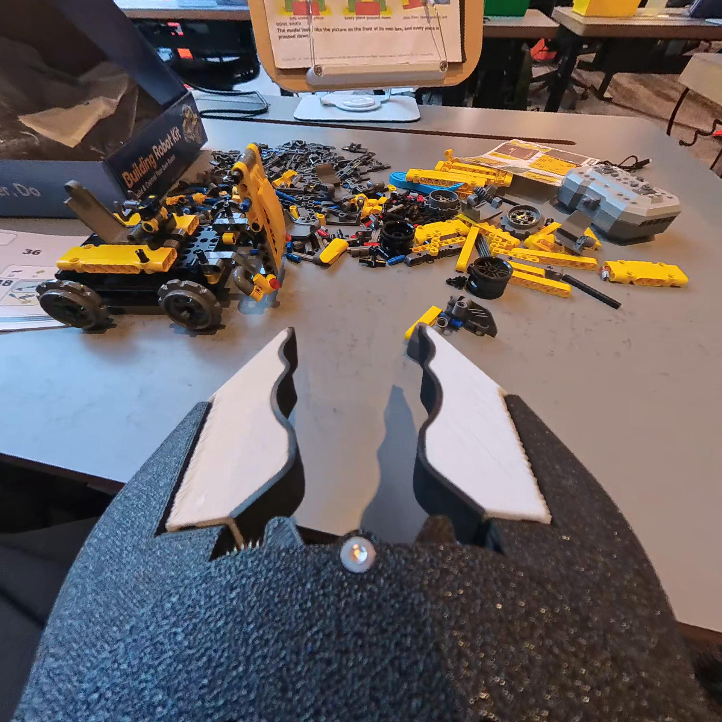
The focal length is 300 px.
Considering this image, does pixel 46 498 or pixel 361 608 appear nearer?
pixel 361 608

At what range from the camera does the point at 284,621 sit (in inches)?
1.73

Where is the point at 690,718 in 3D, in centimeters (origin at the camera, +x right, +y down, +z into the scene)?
(4.2, 4.6, 3.9)

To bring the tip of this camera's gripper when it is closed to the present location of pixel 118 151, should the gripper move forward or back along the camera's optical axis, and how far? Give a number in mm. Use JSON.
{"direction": "forward", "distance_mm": 132}

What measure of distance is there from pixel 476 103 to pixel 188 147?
198.8 centimetres

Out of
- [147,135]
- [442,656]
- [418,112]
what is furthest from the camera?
[418,112]

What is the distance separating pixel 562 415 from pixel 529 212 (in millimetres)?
220

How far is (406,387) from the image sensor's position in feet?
0.632

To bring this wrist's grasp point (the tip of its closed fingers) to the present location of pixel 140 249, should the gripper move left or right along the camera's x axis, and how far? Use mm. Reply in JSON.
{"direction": "left", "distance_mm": 148}

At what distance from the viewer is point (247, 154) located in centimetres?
18.8

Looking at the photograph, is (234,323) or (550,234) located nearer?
(234,323)

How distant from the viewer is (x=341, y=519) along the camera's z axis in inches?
5.74

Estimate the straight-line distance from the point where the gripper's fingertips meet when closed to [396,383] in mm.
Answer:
55

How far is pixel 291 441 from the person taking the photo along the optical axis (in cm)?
7.7

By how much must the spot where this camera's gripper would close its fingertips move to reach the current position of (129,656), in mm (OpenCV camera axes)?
(-31, 54, -112)

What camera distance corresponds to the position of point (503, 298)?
0.245 m

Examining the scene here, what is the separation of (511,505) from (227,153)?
0.523 meters

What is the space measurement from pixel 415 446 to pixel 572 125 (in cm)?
66.3

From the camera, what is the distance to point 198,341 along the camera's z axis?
0.710ft

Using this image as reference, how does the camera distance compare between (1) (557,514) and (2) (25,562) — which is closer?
(1) (557,514)

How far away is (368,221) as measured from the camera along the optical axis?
1.022 feet

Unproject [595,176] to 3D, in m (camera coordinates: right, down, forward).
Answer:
(0.237, -0.187, 0.306)

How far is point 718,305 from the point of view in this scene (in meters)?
0.240

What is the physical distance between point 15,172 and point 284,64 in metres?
0.350

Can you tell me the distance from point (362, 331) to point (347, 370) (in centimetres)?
3.6

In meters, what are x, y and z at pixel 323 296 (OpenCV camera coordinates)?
(-0.031, -0.053, 0.247)

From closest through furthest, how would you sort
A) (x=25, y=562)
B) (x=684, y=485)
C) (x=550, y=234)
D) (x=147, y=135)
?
(x=684, y=485), (x=25, y=562), (x=550, y=234), (x=147, y=135)
